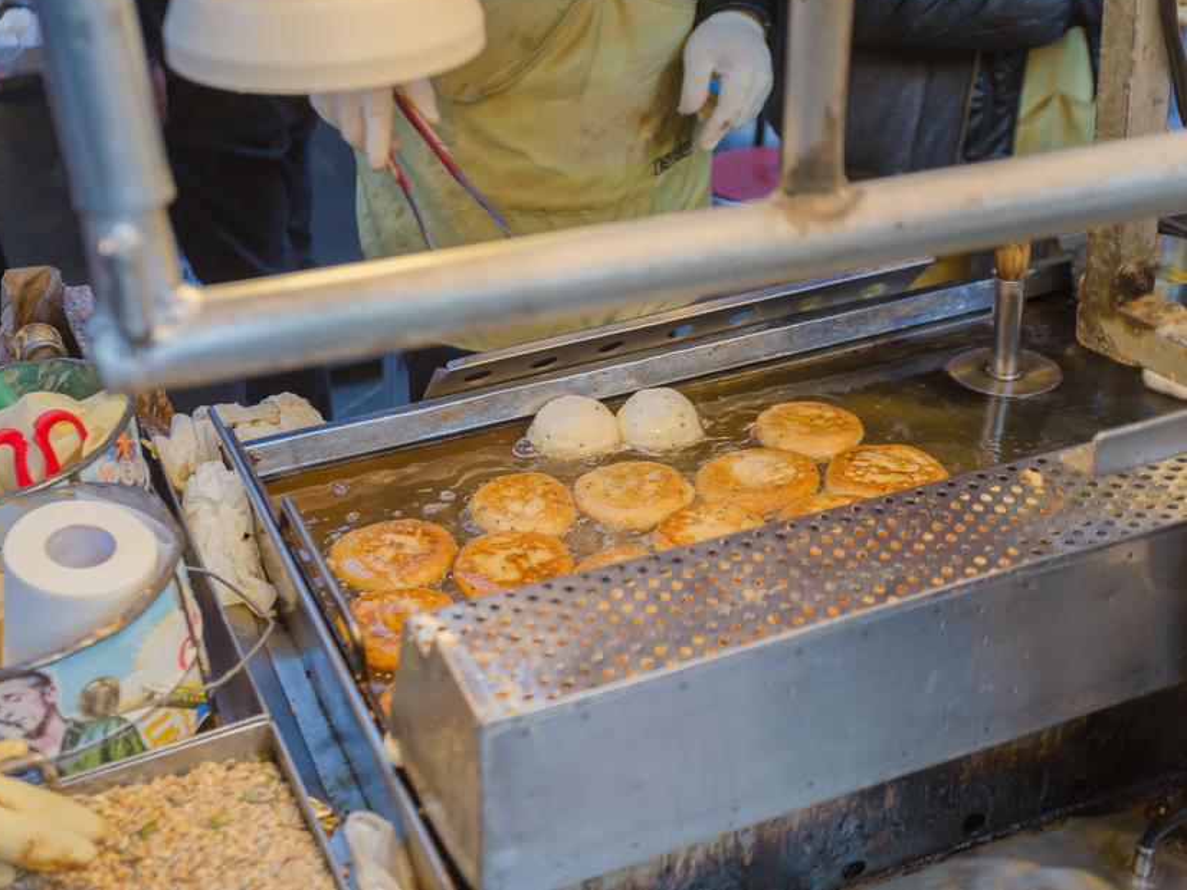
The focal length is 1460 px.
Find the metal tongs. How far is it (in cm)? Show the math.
Pixel: (445, 163)
Edges: (394, 89), (507, 237)
Span in pixels = sqrt((507 - 394)^2 + (237 - 89)^2) = 186 px
Physical span: about 15.5 cm
Depth = focal length * physical span / span in pixels = 1460 * 15.5 / 186 = 121.7 cm
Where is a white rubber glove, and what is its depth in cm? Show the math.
Pixel: (733, 69)
Edges: (710, 150), (737, 12)
Span in pixels = sqrt((737 - 710)^2 + (150 - 12)^2) = 141 px
Physical span: about 13.9 cm
Depth = focal length * physical span / span in pixels = 1460 * 13.9 / 141 = 143.9 cm
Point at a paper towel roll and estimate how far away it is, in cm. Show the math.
Pixel: (72, 574)
Edges: (3, 639), (135, 515)
Span in pixels = sqrt((135 - 3)^2 + (639 - 515)^2) = 181 px
Physical span: about 11.3 cm
Depth = focal length * physical span / span in pixels = 1460 * 11.3 / 181 = 91.1 cm
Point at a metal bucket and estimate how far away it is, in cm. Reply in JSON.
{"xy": [55, 686], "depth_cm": 89.0}
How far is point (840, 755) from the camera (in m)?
0.89
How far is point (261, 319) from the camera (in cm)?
60.7
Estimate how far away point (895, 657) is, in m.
0.87
